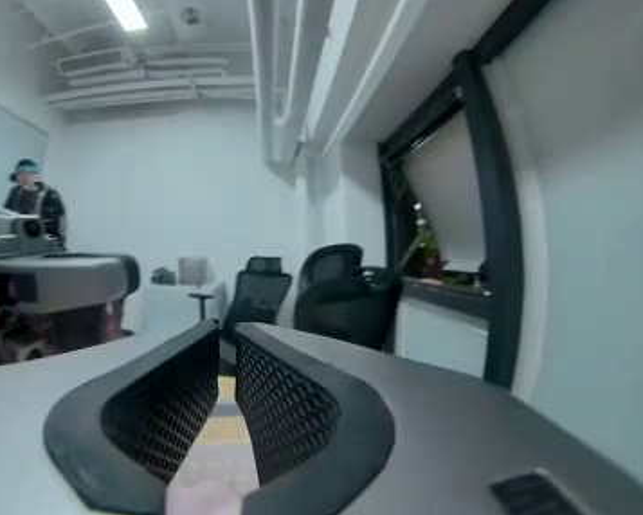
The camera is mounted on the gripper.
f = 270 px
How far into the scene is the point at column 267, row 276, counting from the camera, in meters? Roughly 2.331 m from the viewpoint.
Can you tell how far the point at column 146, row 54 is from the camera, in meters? Roughly 1.906 m.
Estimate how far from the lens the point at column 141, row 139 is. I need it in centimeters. 237.7 cm or so.
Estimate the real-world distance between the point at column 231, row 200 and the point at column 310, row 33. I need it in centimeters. ~195.7 cm
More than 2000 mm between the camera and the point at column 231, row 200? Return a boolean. true
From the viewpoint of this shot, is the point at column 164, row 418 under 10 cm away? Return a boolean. true
